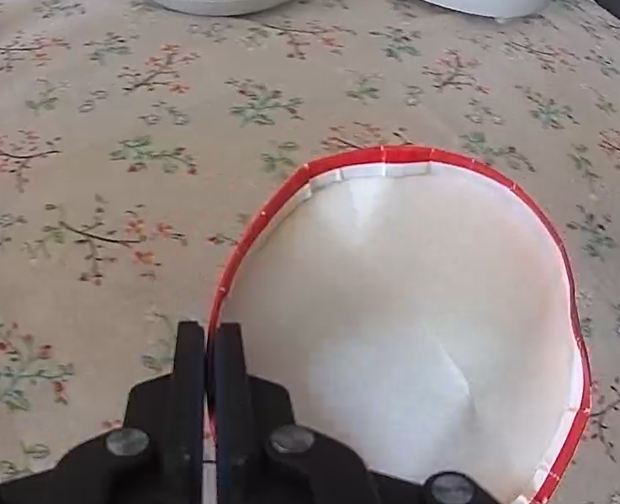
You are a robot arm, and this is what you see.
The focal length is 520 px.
- How much more distant from the viewpoint is the point at (357, 11) than the point at (267, 391)?
- I'd say 0.290 meters.
- The point at (445, 137) vs the point at (257, 286): is the first one nearer the camera? Write 1 for yes and 0 for no.
- 0
- How far from the camera would you say the point at (128, 502) is?
- The camera is 0.070 meters from the point at (128, 502).
- Can you tell how far the point at (104, 11) is from the camera?
- The depth is 0.358 meters.
- What is the direct line distance between the point at (104, 11) and the point at (267, 391)?
- My estimate is 0.373 meters.
- So how far away from us is the point at (533, 86) in this picture?
- Approximately 0.367 meters.
- Quick check: how far is the point at (257, 286) from the point at (533, 86)?
- About 0.329 meters apart.
